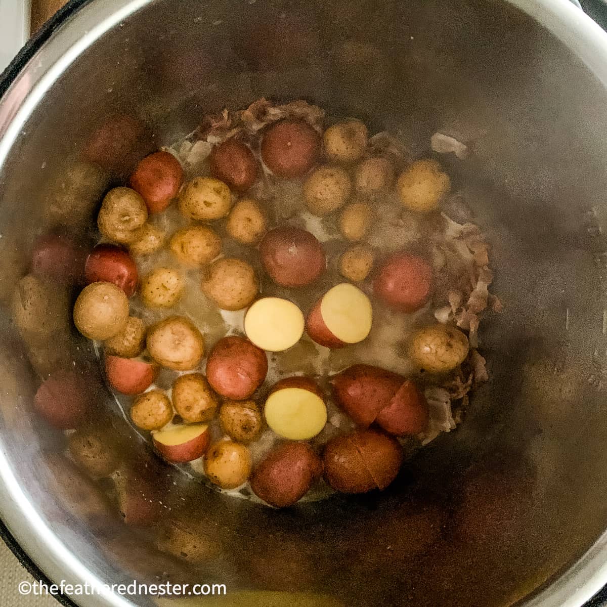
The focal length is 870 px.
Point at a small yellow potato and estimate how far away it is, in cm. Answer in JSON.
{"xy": [273, 324], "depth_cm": 45.9}
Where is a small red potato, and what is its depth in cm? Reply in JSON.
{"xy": [286, 474], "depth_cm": 43.7}
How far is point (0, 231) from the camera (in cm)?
37.0
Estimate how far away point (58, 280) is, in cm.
42.3
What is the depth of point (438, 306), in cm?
46.8
